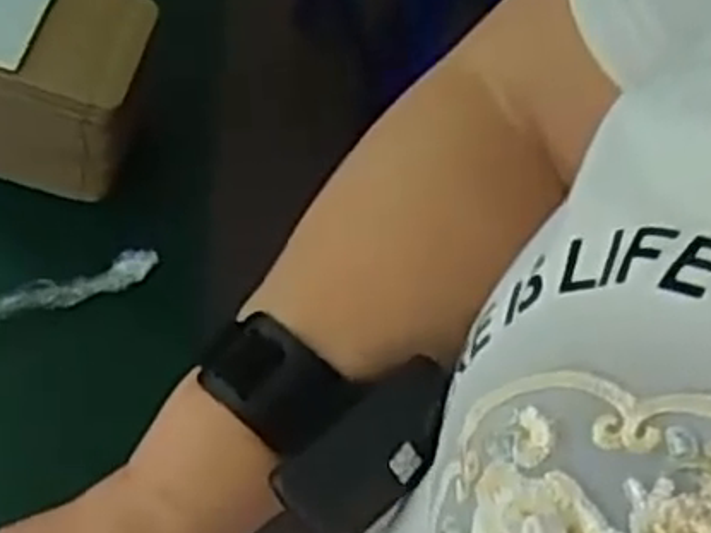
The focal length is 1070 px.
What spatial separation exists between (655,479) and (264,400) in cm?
17.9

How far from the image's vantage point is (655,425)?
0.709 ft

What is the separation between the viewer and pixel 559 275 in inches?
9.67

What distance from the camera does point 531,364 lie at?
0.791ft

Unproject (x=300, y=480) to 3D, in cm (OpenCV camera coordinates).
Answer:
(-1.9, 7.1, 35.3)

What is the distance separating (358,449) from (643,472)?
154mm

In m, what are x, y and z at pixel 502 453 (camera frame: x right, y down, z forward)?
(0.031, 0.041, 0.238)

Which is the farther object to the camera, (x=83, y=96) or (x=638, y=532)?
(x=83, y=96)

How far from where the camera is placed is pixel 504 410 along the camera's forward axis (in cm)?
24.1

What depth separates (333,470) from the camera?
355 mm

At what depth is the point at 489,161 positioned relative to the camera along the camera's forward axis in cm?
38.6

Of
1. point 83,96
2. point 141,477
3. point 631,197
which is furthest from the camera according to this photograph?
point 83,96

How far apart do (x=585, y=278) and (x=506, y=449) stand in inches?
1.57

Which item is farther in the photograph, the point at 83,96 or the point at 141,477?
the point at 83,96

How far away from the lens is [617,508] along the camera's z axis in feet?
0.712

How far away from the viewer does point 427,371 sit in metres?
0.371

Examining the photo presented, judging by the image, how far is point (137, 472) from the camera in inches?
14.89

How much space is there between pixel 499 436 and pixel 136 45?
1.447 feet

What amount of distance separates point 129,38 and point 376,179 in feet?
0.909

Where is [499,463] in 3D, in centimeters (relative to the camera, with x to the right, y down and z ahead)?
(3.0, 4.3, 23.7)

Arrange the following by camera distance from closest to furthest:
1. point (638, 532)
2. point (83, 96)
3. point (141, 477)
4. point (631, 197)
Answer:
point (638, 532), point (631, 197), point (141, 477), point (83, 96)

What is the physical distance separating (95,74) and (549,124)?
313 mm
